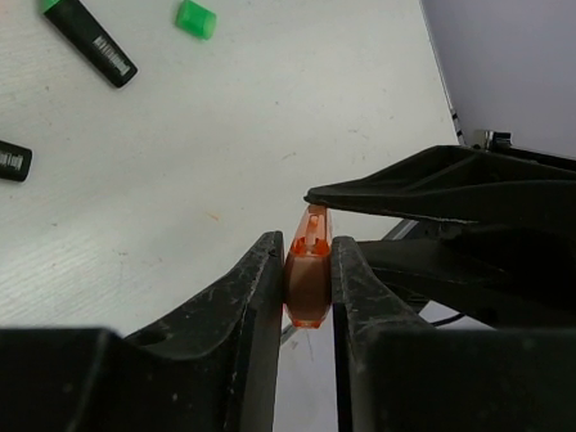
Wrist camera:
Q1. does the camera sit more than 1100 mm from the point at 153,31
A1. nope

Q2. Do you think the point at 463,346 or the point at 361,219 is closer to the camera?
A2. The nearer one is the point at 463,346.

Q3. How far is it from the point at 463,346 over to the point at 361,219, in mm?
A3. Estimated: 586 mm.

Q4. does the camera sit more than 290 mm from the point at 40,31
A4. yep

Q5. Next: the point at 270,185 or the point at 382,179, which is closer to the camera?
A5. The point at 382,179 is closest.

Q6. For this image, determine the depth of the point at 332,95. Measure in mm.
A6. Around 582 mm.

Q7. distance from the point at 153,31 to the point at 270,185, in mm?
A7. Roughly 182 mm.

